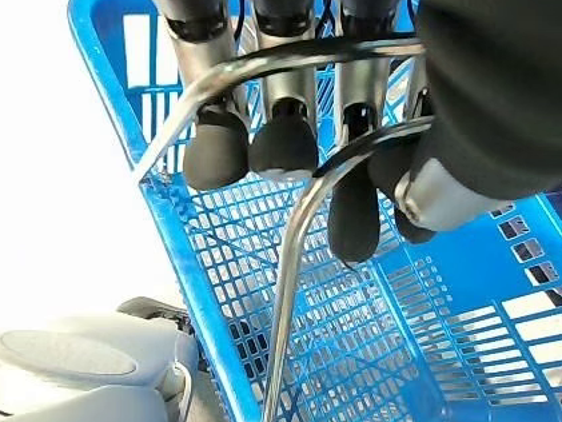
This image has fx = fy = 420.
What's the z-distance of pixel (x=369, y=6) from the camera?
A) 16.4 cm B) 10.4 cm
B
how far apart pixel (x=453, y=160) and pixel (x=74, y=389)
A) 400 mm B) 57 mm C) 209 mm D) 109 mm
C
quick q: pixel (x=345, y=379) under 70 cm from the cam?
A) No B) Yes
B
